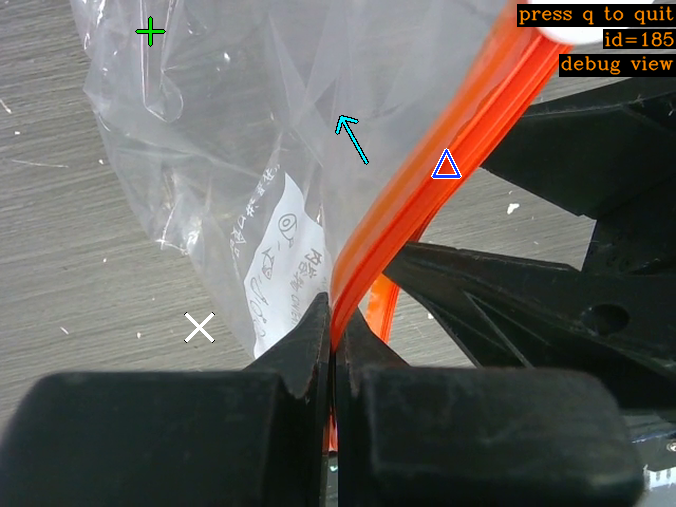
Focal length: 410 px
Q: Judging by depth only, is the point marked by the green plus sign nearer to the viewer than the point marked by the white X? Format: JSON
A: {"result": true}
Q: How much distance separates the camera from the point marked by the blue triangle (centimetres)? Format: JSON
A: {"result_cm": 10.1}
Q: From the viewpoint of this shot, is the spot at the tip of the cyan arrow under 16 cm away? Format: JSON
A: {"result": false}
